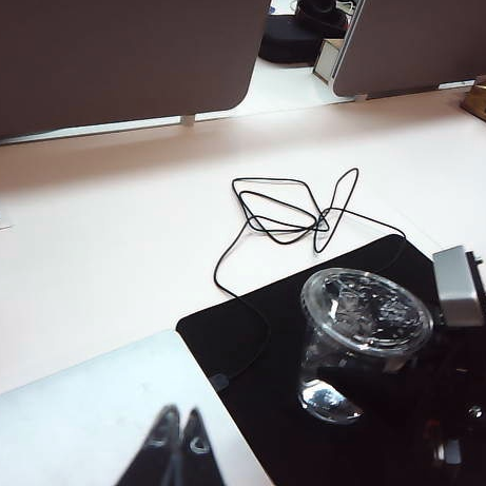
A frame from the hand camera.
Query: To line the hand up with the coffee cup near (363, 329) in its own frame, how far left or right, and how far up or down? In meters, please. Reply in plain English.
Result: The sideways and vertical offset from the gripper's axis to the coffee cup near (363, 329) is 0.106 meters right and 0.154 meters down.
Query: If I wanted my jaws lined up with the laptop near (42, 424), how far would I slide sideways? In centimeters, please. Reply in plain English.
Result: Seen from the wrist camera, the laptop near (42, 424) is offset from the fingertips by 13.6 centimeters left.
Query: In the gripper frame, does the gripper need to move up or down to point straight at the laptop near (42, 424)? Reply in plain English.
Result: In gripper coordinates, pointing straight at the laptop near (42, 424) requires the gripper to move down.
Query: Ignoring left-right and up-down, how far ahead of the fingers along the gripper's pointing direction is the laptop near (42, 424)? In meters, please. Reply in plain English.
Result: The approach-axis offset between the TCP and the laptop near (42, 424) is 0.186 meters.
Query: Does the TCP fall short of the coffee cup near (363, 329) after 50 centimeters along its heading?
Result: no
